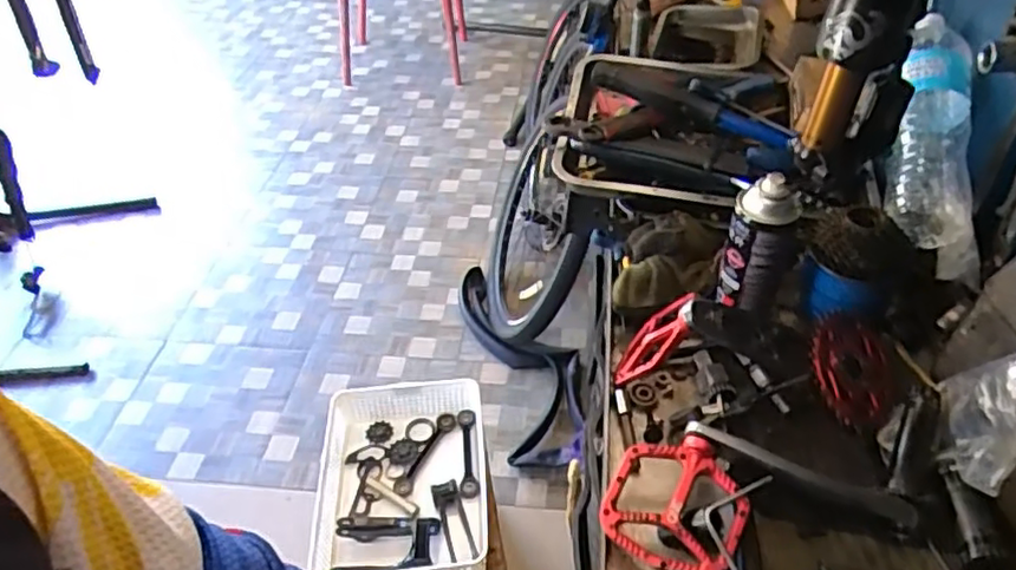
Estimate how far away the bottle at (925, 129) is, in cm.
86.2
